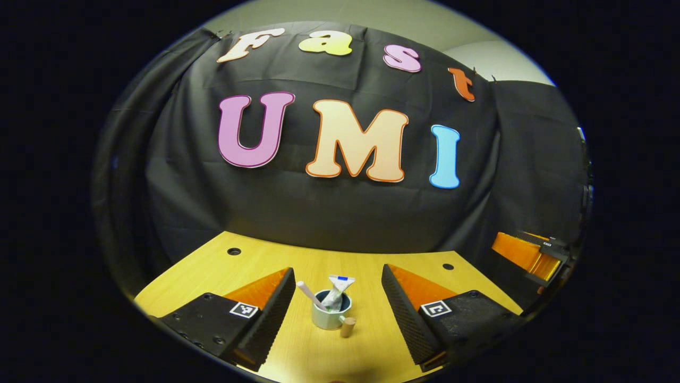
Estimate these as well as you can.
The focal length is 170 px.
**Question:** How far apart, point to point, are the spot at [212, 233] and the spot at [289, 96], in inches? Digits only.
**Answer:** 27.0

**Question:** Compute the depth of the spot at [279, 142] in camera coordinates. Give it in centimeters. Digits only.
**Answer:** 50.5

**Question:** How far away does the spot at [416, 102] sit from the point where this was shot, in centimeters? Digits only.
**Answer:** 54.0

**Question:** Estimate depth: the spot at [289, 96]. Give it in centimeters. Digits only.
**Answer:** 46.6

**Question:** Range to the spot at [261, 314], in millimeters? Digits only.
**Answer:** 63

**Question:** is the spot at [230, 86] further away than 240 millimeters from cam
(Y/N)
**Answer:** Y

